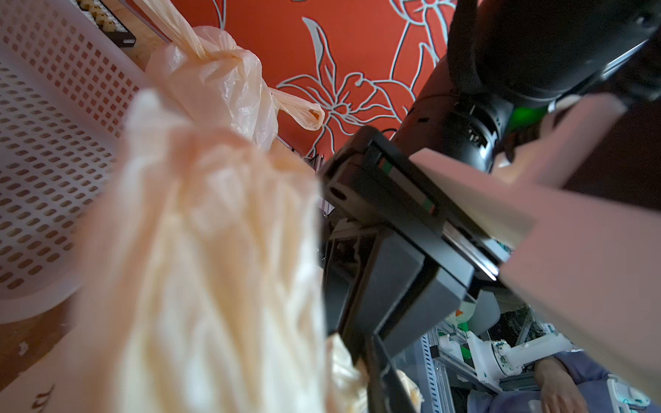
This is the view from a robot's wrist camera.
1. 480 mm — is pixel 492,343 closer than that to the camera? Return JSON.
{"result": false}
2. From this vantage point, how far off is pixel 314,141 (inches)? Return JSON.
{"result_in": 30.2}
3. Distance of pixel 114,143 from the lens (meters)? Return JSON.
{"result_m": 0.358}
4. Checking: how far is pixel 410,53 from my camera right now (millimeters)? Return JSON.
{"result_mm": 592}
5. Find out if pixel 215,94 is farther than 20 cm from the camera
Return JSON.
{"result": true}
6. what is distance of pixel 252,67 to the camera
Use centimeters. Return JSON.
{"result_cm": 34.8}
